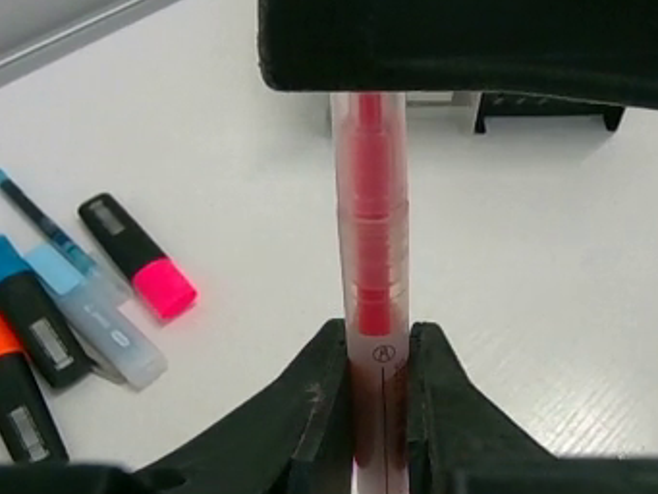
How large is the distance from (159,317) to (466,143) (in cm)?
24.4

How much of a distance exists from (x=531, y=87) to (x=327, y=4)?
0.082 feet

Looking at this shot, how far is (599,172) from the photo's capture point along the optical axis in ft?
1.712

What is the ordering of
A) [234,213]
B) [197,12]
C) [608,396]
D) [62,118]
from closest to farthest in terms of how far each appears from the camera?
[608,396] → [234,213] → [62,118] → [197,12]

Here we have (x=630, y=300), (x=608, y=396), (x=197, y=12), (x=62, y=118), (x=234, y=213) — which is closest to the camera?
(x=608, y=396)

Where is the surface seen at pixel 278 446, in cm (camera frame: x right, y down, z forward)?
(-0.6, 2.2, 8.6)

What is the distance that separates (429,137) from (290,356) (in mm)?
198

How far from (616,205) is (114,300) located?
333 mm

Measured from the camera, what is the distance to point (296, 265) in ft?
1.579

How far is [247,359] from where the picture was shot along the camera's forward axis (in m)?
0.443

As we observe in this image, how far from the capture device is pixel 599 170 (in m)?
0.523

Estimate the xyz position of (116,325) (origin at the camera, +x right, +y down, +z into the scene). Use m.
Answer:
(-0.120, 0.045, 0.444)

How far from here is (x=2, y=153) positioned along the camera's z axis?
542 mm

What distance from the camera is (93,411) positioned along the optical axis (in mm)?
427

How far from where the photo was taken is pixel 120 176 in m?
0.527

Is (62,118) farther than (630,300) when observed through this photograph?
Yes

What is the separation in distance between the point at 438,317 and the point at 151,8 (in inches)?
14.92

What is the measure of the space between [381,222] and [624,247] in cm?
42.3

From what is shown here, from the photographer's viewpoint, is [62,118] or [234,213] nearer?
[234,213]

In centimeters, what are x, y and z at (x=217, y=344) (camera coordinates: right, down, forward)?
(-6.4, 5.7, 45.0)

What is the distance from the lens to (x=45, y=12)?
64.9 cm

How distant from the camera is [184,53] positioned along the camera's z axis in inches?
23.64
